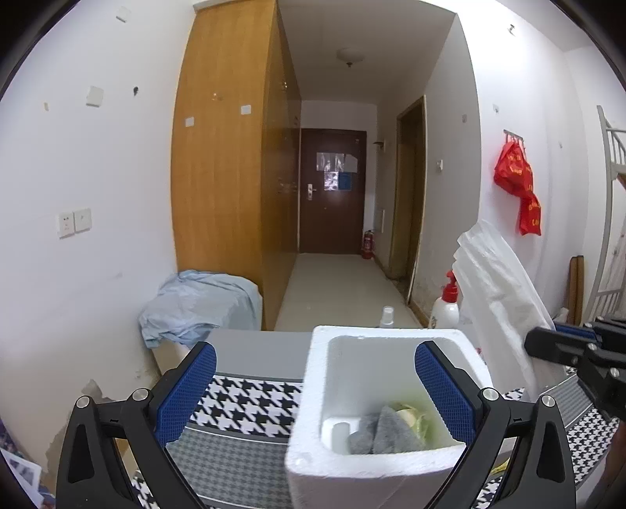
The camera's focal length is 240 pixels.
estimated 3D distance, pixel (295, 375) to the tabletop located at (250, 345): 133 millimetres
Distance (pixel (296, 455), the foam box located at (309, 396)): 54 millimetres
range to the foam box located at (309, 396): 168 millimetres
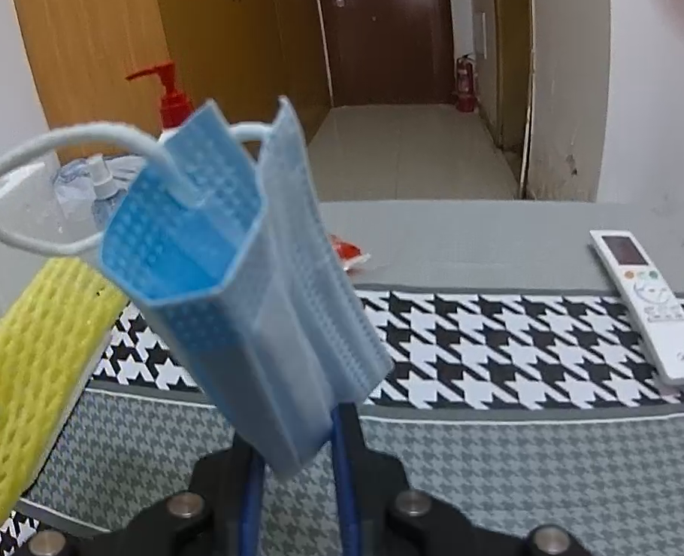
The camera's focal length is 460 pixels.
estimated 3D distance, the white remote located at (650, 305) to pixel (438, 40): 3592 millimetres
Distance (pixel (105, 16), the houndstooth tablecloth located at (485, 327)): 1477 millimetres
range to the houndstooth tablecloth located at (485, 327): 328 millimetres
